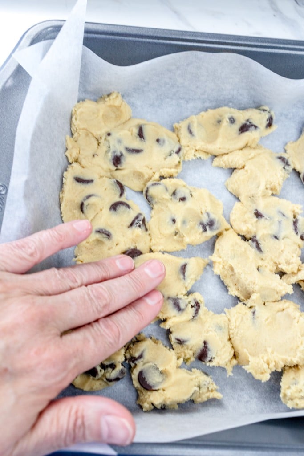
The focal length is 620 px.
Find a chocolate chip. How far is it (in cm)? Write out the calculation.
Position in the image: (150, 377)
Endpoints: (147, 364), (154, 390)
Size in the image = sqrt((154 - 147)**2 + (390 - 364)**2) = 27 px
Real size ~ 1.6 cm
Depth = focal length * real size / size in the image = 620 * 1.6 / 27 = 36.7 cm
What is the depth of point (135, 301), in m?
0.352
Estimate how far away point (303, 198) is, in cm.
43.1
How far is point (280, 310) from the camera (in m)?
0.391
